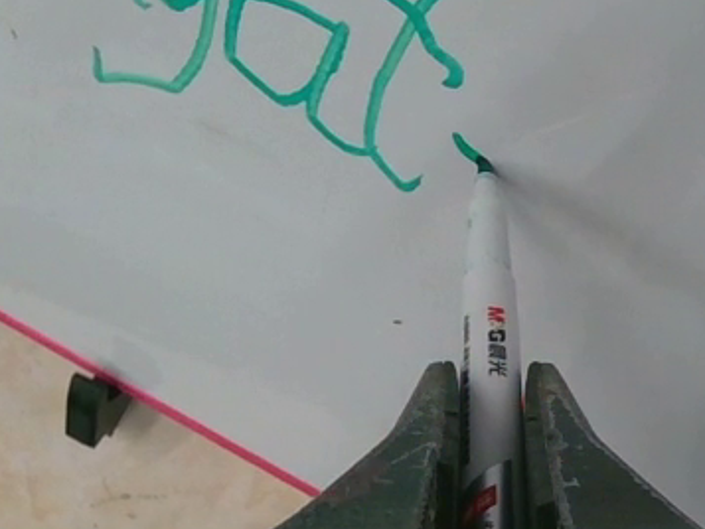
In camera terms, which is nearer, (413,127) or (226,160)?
(413,127)

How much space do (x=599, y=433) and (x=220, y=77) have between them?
5.07 inches

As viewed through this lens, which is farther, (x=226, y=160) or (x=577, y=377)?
(x=226, y=160)

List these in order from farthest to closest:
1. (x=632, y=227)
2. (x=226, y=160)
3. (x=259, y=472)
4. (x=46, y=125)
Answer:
(x=259, y=472) > (x=46, y=125) > (x=226, y=160) > (x=632, y=227)

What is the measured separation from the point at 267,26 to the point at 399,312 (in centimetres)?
8.0

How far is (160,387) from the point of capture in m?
0.33

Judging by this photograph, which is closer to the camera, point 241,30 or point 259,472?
point 241,30

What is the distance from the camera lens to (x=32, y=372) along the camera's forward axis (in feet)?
1.28

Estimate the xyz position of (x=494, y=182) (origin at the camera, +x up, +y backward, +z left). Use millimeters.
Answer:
(17, -180, -31)

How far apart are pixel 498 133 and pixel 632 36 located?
38 mm

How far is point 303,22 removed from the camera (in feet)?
0.61

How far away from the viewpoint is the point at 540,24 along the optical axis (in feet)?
0.51

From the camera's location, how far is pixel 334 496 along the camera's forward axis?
0.294 feet

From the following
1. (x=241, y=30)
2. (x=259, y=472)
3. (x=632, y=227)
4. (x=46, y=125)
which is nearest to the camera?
(x=632, y=227)

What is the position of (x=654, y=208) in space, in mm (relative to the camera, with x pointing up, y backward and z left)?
(11, -165, -61)

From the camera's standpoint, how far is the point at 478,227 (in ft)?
0.54

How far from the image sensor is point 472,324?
0.467 ft

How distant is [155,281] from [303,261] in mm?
65

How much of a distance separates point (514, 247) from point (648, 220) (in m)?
0.03

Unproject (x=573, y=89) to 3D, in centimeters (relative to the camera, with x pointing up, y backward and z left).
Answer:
(3.4, -16.1, -4.3)

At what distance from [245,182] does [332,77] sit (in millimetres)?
48

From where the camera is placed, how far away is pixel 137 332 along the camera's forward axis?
0.31m

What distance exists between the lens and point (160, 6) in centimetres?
20.8
